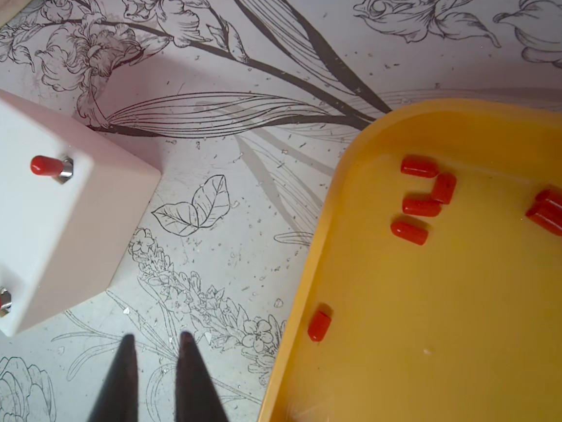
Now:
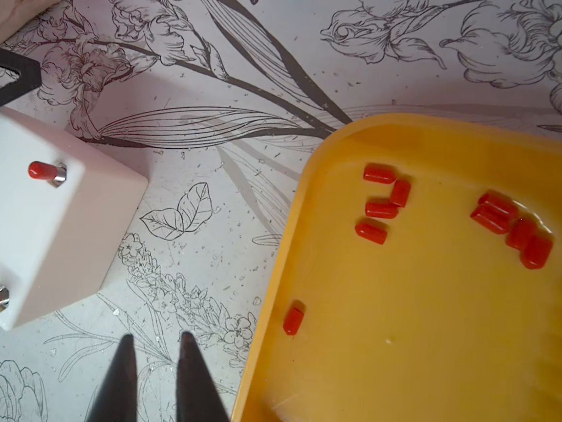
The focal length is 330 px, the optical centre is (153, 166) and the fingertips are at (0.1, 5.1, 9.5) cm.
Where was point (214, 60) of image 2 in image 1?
[233, 41]
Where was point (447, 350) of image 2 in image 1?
[493, 363]
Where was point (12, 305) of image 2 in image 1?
[15, 310]
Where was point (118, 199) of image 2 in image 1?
[128, 194]
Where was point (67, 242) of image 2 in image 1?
[73, 241]
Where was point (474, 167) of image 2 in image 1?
[533, 159]
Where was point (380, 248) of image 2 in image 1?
[419, 250]
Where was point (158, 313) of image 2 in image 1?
[171, 313]
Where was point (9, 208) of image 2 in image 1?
[11, 205]
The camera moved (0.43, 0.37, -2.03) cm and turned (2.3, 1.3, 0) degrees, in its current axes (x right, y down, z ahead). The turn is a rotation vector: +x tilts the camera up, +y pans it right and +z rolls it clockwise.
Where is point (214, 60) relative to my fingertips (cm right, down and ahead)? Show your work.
In image 1: (233, 41)
Lens distortion: small
Without the rotation = (233, 41) rotated by (-2.3, -1.3, 0) degrees = (224, 57)
Disparity in x = 224 − 214 = 10 px
Pixels from centre = 224 − 153 = 71 px
Depth = (focal length × move right − pixels from centre × move ahead) ÷ disparity = (330 × 0.43 − 71 × (-2.03)) ÷ 10 = (141.9 − (-144.13)) ÷ 10 = 286.03 ÷ 10 = 28.6 cm
Right of the camera ≈ 5.3 cm
Down from the camera ≈ -8.5 cm
From the fingertips = (right, down, depth) − fingertips = (5.3, -8.5, 28.6) − (0.1, 5.1, 9.5) = (5.2, -13.6, 19.1) cm
If I closed now, would that point be between the fingertips? no
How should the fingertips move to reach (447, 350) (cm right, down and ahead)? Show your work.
In image 1: (493, 363)
Lens distortion: small
Without the rotation = (493, 363) rotated by (-2.3, -1.3, 0) degrees = (486, 377)
Disparity in x = 486 − 447 = 39 px
Pixels from centre = 486 − 153 = 333 px
Depth = (focal length × move right − pixels from centre × move ahead) ÷ disparity = (330 × 0.43 − 333 × (-2.03)) ÷ 39 = (141.9 − (-675.99)) ÷ 39 = 817.89 ÷ 39 = 21.0 cm
Right of the camera ≈ 18.8 cm
Down from the camera ≈ 11.0 cm
From the fingertips = (right, down, depth) − fingertips = (18.8, 11.0, 21.0) − (0.1, 5.1, 9.5) = (18.7, 5.9, 11.5) cm
If I closed now, would that point be between the fingertips? no
